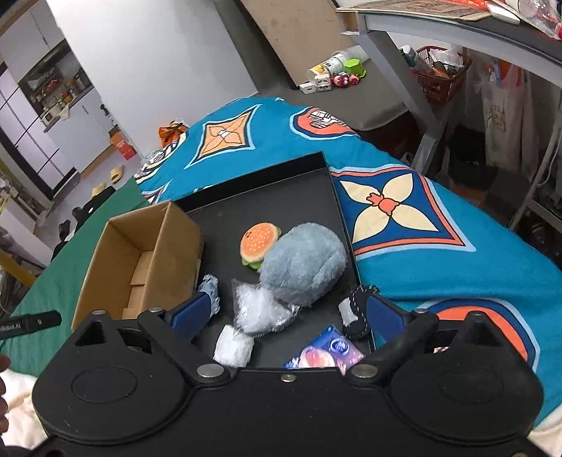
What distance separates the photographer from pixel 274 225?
1.202 ft

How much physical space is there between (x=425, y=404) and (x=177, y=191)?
55.8 cm

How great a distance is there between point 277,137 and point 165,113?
127.9 centimetres

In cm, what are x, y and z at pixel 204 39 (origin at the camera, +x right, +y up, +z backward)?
(-50.7, 115.6, -121.1)

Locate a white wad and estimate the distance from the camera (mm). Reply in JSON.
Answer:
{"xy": [234, 346], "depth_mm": 256}

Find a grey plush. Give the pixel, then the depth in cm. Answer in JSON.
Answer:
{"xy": [301, 269], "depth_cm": 23.9}

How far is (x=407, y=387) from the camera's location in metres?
0.047

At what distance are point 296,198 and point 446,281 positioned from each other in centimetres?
23.2

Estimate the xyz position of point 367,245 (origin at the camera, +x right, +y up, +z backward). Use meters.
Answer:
(0.096, -0.017, -0.309)

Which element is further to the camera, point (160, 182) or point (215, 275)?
point (160, 182)

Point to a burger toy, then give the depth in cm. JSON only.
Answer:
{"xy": [260, 244], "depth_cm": 32.0}

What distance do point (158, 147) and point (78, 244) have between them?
3.644 feet

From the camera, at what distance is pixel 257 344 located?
0.278 meters

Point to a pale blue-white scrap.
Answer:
(209, 287)

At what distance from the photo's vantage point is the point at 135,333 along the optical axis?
7.6cm

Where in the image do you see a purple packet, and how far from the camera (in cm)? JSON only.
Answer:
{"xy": [325, 353], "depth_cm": 23.5}

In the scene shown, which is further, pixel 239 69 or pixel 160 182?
pixel 239 69

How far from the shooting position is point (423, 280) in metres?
0.259

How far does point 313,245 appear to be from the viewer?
24.8 centimetres

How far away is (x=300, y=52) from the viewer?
0.671 metres

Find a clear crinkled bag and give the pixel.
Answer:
[258, 309]

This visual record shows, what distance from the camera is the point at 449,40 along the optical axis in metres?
0.190

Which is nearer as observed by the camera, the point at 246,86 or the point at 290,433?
the point at 290,433
